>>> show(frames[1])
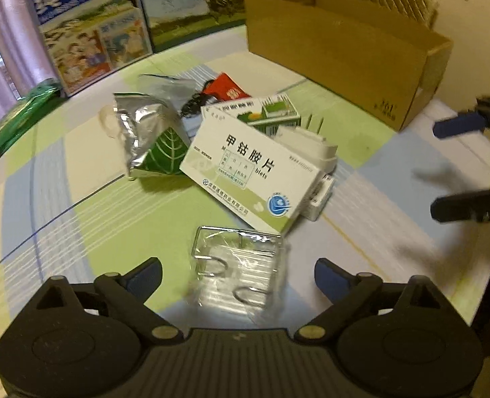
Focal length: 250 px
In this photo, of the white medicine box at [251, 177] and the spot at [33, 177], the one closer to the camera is the white medicine box at [251, 177].
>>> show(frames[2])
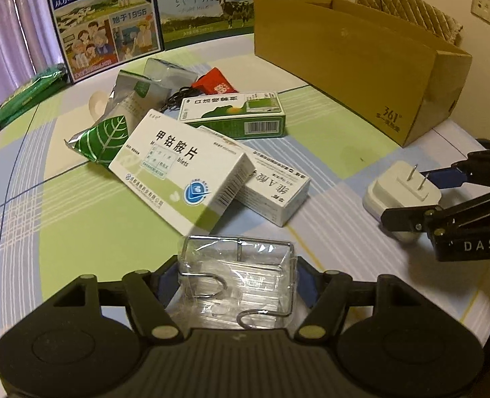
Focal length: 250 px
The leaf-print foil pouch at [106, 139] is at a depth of 224 millimetres.
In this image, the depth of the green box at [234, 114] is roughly 249 millimetres.
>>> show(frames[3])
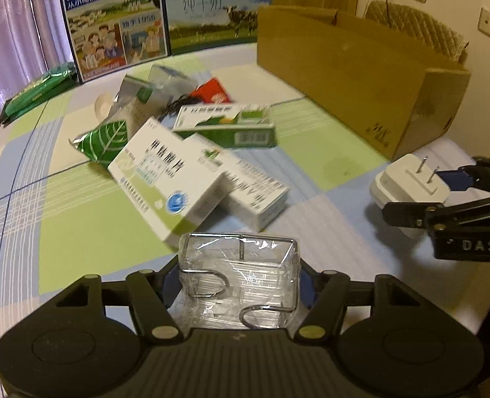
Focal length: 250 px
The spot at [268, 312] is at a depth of 124 millimetres.
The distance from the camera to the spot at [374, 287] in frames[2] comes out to 85 millimetres.
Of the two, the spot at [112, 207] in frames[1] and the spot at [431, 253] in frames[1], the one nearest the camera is the spot at [431, 253] in frames[1].
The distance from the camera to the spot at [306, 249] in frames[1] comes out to 217 millimetres.
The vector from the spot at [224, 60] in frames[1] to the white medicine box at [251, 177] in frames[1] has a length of 337 millimetres.
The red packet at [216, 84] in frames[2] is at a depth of 301 millimetres.
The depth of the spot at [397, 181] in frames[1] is 255 millimetres.
